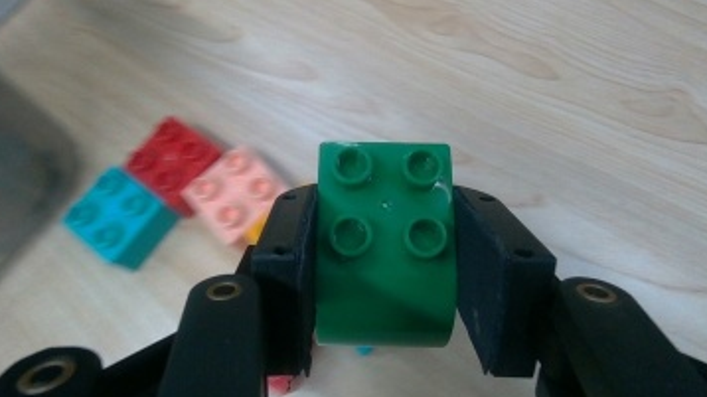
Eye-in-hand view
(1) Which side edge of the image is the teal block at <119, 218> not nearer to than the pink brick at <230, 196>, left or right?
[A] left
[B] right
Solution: B
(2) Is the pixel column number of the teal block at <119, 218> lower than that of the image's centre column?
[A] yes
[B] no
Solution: A
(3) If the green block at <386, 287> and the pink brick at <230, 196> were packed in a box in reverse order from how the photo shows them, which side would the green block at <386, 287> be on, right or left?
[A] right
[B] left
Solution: B
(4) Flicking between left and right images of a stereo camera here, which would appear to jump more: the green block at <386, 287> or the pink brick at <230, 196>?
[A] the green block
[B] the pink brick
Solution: A
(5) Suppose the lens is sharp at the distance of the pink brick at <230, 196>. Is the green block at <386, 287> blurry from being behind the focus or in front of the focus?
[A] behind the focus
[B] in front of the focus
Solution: B
